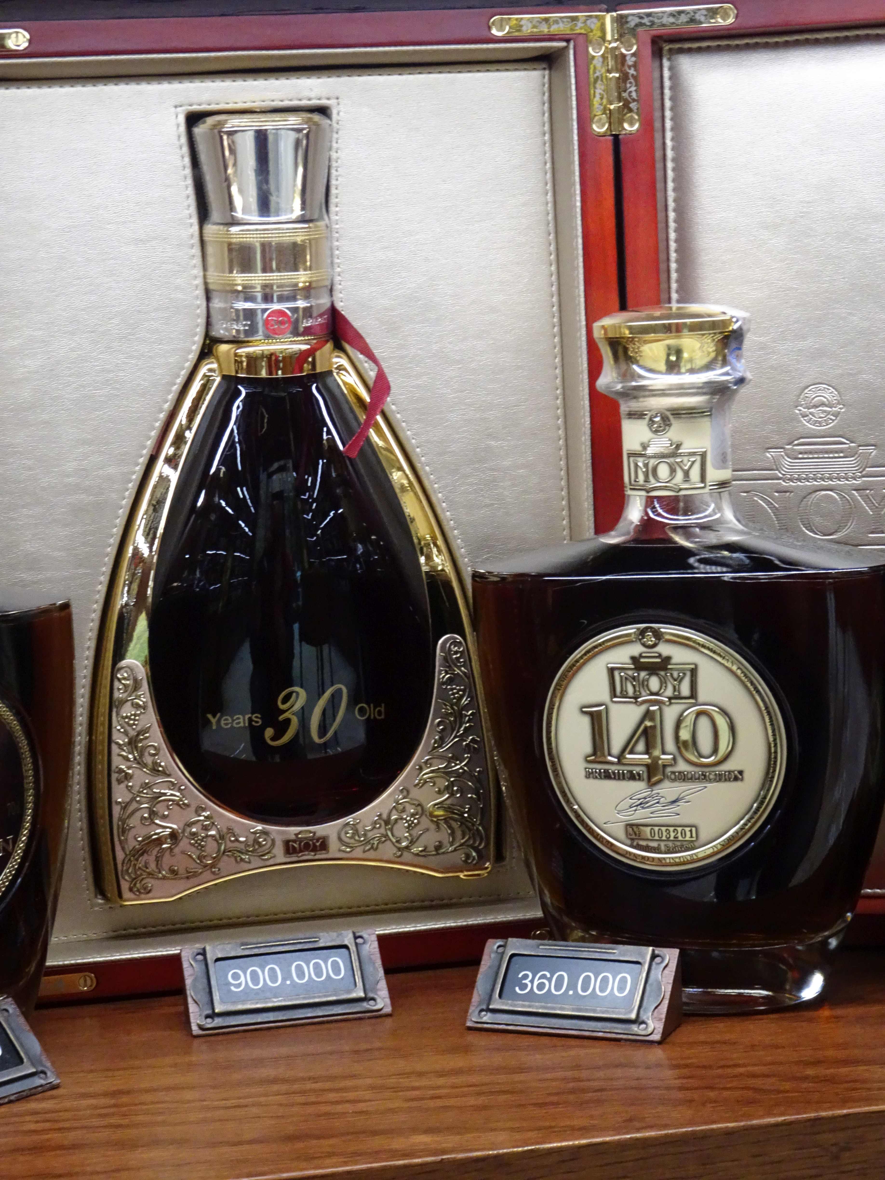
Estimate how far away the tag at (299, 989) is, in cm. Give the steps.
Edges: (185, 992), (383, 970)
Real size ≈ 7.4 cm
Size in pixels = √((383 - 185)² + (992 - 970)²) = 199 px
Focal length ≈ 2310 px
Distance from the camera = focal length · real size / size in pixels = 2310 · 7.4 / 199 = 85.9 cm
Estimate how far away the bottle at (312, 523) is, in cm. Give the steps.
Edges: (231, 115), (298, 864)
Real size ≈ 29.4 cm
Size in pixels = √((298 - 231)² + (864 - 115)²) = 752 px
Distance from the camera = focal length · real size / size in pixels = 2310 · 29.4 / 752 = 90.3 cm
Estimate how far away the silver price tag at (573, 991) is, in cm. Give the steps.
Edges: (476, 980), (681, 996)
Real size ≈ 7.4 cm
Size in pixels = √((681 - 476)² + (996 - 980)²) = 206 px
Distance from the camera = focal length · real size / size in pixels = 2310 · 7.4 / 206 = 83.0 cm
